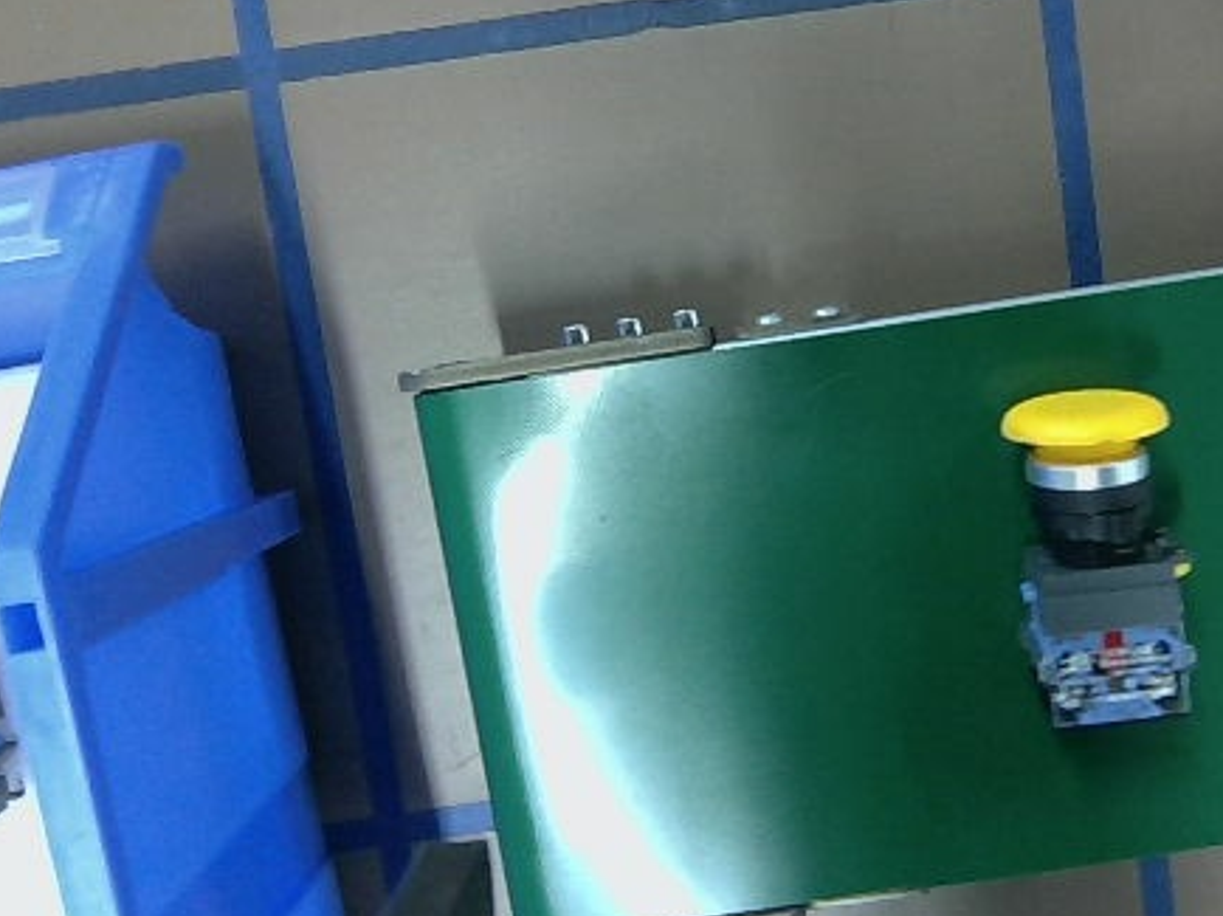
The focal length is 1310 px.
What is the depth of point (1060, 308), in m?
0.332
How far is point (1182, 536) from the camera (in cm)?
34.0
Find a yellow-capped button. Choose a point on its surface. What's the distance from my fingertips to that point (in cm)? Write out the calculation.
Where the fingertips would meet: pixel (903, 865), depth ≈ 16.0 cm
Yellow-capped button: pixel (1097, 421), depth ≈ 32.2 cm
Forward = object depth - fingertip depth = 32.2 - 16.0 = 16.2 cm
Right of the fingertips ≈ 6.0 cm
Down from the fingertips ≈ -5.1 cm
Total distance = √(forward² + right² + down²) = √(16.2² + 6.0² + (-5.1)²) = 18.0 cm
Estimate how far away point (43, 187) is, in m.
0.344
